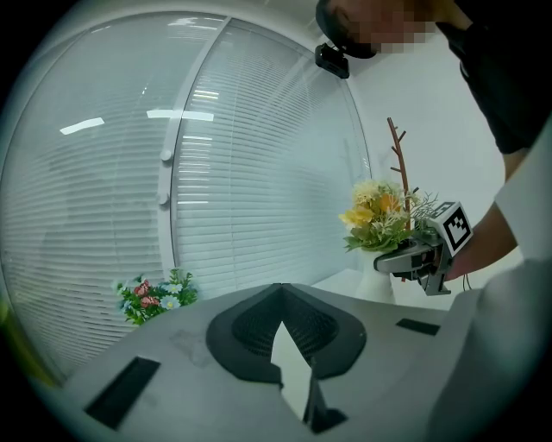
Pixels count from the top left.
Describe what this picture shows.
A fisheye view over a grey gripper with a black pad shows a person with a pixelated face using a marker-tagged device near a vase of yellow and white flowers, with another bunch of flowers at the left and blinds behind glass.
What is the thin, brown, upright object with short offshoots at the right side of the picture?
A bare branch or twig
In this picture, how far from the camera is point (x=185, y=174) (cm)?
29.3 centimetres, roughly.
